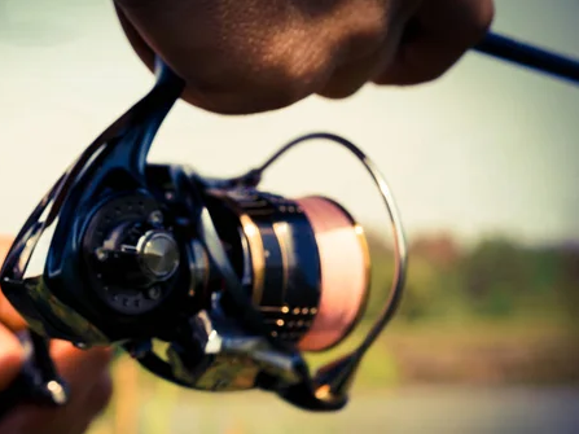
> Longest side of the copper colored spool at [336, 272] — how long (mm)?
Roughly 46 mm
> Work out how far the reel handle at [17, 391] is from the camera's viewpoint. Report lengths in mm.
Roughly 480 mm
> How far is the fishing reel at [188, 275] to the copper colored spool at [336, 272] (mm)?
Roughly 56 mm
